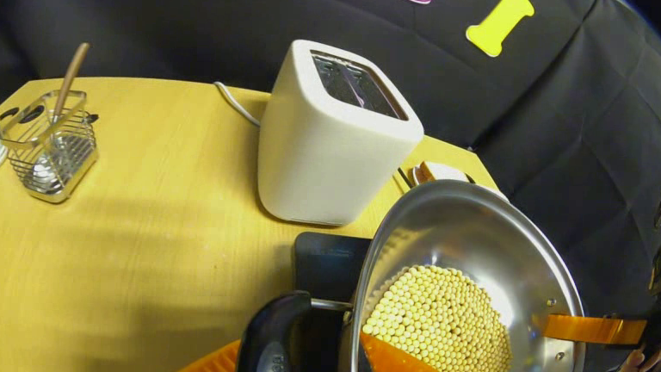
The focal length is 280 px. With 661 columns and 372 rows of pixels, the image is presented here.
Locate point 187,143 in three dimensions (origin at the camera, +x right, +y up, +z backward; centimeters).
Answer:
(-19.8, 7.2, -34.4)

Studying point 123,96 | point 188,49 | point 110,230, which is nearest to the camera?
point 110,230

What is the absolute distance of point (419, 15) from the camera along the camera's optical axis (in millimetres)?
509

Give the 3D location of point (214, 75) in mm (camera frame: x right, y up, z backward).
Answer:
(-251, 289, -535)

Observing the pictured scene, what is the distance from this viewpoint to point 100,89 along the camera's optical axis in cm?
35.2

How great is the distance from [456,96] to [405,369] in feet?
2.74

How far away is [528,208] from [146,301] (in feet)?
3.93

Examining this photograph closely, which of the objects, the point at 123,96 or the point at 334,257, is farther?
the point at 123,96

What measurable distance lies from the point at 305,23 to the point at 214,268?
54.9 centimetres

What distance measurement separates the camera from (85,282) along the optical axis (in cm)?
16.5

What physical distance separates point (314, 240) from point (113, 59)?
0.61 metres

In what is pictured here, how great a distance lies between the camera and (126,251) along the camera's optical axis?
20.8cm

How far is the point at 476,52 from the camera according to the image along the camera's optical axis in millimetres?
609

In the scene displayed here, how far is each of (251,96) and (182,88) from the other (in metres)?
0.14

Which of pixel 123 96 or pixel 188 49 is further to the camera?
pixel 188 49

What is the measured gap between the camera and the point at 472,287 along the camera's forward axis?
0.23 m

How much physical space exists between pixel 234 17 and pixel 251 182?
16.30 inches

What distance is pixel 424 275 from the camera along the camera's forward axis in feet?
0.71

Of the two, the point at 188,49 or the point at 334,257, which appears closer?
the point at 334,257

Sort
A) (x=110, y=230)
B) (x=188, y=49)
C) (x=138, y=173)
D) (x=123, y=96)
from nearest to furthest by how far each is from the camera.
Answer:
(x=110, y=230) → (x=138, y=173) → (x=123, y=96) → (x=188, y=49)

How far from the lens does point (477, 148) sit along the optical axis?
0.99 m

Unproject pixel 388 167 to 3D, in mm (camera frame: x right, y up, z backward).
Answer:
(57, 21, -264)

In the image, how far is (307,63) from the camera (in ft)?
0.87
